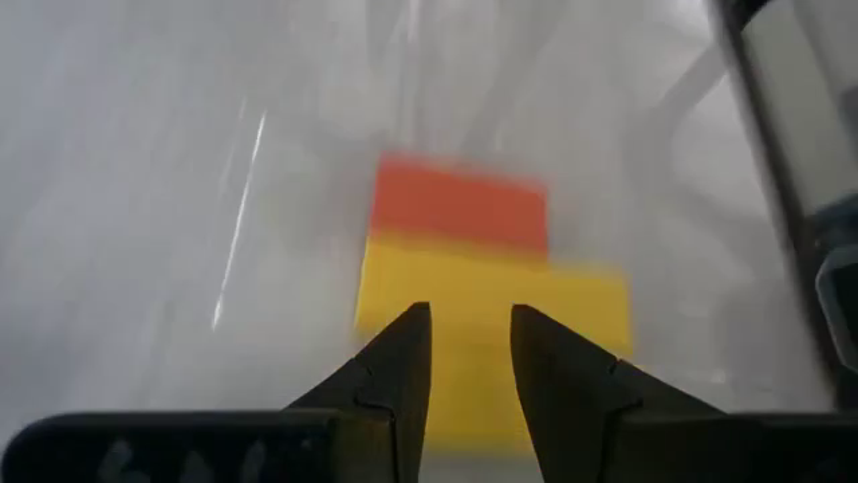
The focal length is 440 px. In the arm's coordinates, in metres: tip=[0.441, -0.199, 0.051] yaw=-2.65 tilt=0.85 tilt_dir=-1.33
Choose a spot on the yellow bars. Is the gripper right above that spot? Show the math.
Yellow bars: pixel (483, 309)
Going straight down, the gripper lands at: (435, 351)
Offset right in the image ≈ 0.016 m
Offset up in the image ≈ 0.015 m
Image right, in the arm's axes = (cos(yaw), sin(yaw)) = (cos(-2.65), sin(-2.65)) = (-0.882, -0.472)
Image up, in the arm's axes = (-sin(yaw), cos(yaw)) = (0.472, -0.882)
Move = offset right * image right + offset up * image up = 0.016 * (-0.882, -0.472) + 0.015 * (0.472, -0.882) = (-0.007, -0.021) m
Goal = tip + move = (0.441, -0.199) + (-0.007, -0.021) = (0.434, -0.220) m
Distance to move = sqrt((-0.007)^2 + (-0.021)^2) = 0.022 m
Lined up (within 0.02 m)? 0.022 >= 0.02, so no
